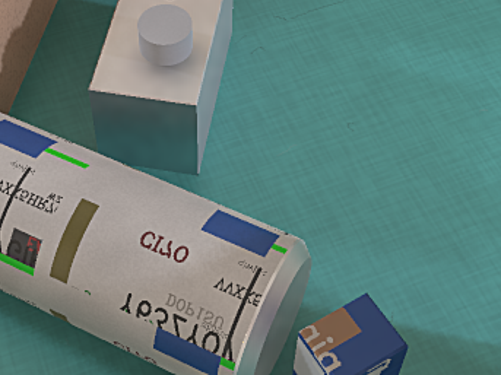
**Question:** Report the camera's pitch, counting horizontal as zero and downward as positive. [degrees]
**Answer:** 57 deg

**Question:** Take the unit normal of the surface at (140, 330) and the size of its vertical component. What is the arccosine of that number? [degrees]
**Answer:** 68 deg

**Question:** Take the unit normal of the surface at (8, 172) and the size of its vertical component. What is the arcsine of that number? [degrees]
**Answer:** 84 deg

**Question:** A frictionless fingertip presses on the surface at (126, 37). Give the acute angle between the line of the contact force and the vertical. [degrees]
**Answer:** 0 deg

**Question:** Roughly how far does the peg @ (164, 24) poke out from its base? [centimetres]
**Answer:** 1.1 centimetres

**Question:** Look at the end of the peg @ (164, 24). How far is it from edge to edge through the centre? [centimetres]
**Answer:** 1.9 centimetres

